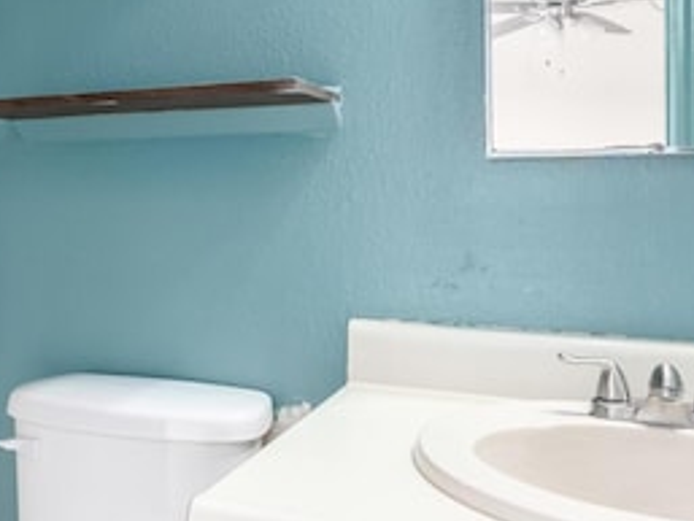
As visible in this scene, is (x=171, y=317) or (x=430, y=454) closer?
(x=430, y=454)

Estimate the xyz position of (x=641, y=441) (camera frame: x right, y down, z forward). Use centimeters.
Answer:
(33, 20, 112)

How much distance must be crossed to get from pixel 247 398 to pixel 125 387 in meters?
0.20

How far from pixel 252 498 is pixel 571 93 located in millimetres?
718

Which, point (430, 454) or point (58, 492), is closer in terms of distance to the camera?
point (430, 454)

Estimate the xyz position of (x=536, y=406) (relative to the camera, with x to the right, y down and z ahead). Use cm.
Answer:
(23, 18, 118)

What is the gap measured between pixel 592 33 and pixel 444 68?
199 millimetres

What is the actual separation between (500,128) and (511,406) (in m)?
0.38

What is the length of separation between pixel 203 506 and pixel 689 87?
2.70 ft

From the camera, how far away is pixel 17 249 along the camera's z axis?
1480 millimetres

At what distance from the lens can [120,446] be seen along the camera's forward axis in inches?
49.7

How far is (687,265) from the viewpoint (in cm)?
122

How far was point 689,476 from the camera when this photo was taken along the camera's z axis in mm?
1118

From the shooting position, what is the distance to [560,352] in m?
1.21

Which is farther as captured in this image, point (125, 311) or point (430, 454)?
point (125, 311)

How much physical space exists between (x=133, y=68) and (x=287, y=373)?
22.6 inches

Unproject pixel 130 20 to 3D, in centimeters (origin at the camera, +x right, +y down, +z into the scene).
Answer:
(-38, -42, 138)

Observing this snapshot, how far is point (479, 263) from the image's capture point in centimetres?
128

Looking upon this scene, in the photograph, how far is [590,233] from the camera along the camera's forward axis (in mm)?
1240

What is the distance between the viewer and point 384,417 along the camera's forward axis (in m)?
1.15

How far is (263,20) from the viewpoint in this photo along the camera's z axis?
4.34 feet
